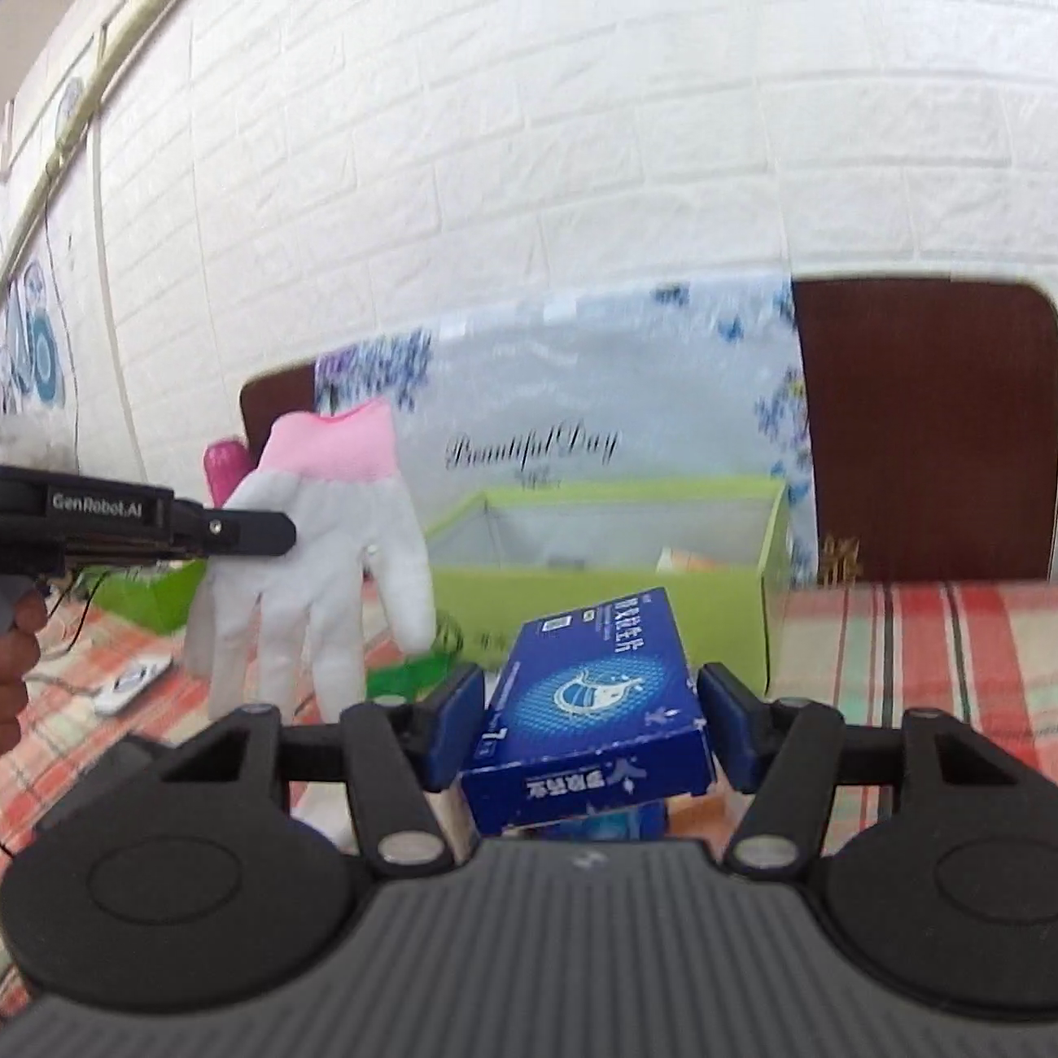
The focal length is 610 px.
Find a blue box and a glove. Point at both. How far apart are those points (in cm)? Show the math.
Blue box: at (592, 718), depth ~ 11.5 cm
Glove: at (330, 475), depth ~ 24.1 cm
Gap in the image plane ~ 12.5 cm
Depth gap = 24.1 - 11.5 = 12.6 cm
Total distance = sqrt(gap in the image plane**2 + depth gap**2) = sqrt(12.5**2 + 12.6**2) = 17.7 cm
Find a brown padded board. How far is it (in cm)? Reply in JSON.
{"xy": [932, 380], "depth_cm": 38.7}
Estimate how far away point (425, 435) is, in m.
0.565
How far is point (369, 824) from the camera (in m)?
0.060
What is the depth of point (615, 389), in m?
0.482
